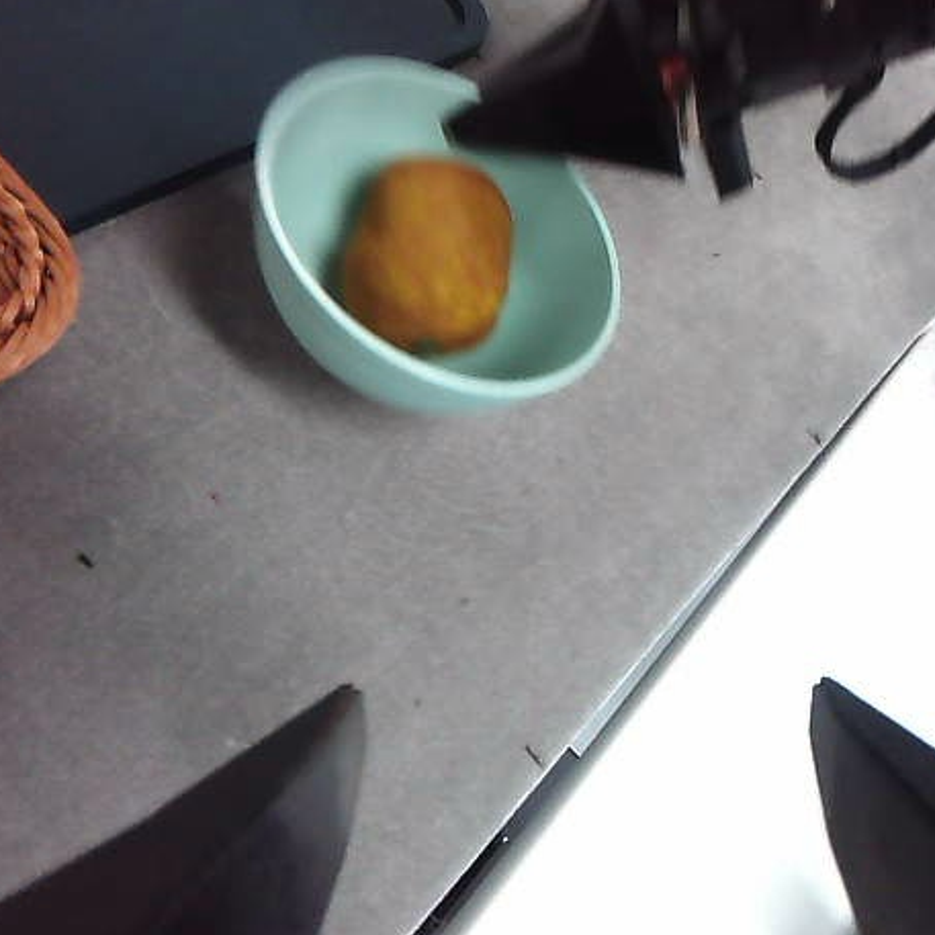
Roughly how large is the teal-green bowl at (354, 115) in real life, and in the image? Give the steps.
True size ≈ 12.6 cm
Opposite edges: (437, 70), (437, 412)
Size in the image = 412 - 70 = 342 px
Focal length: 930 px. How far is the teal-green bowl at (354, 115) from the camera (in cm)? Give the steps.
Depth = focal length * true size / size in the image = 930 * 12.6 / 342 = 34.3 cm
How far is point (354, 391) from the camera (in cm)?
34.9
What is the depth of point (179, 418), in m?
0.32
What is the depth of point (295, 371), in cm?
34.2
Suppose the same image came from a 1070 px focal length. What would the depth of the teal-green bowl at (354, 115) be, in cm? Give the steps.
Depth = focal length * true size / size in the image = 1070 * 12.6 / 342 = 39.4 cm
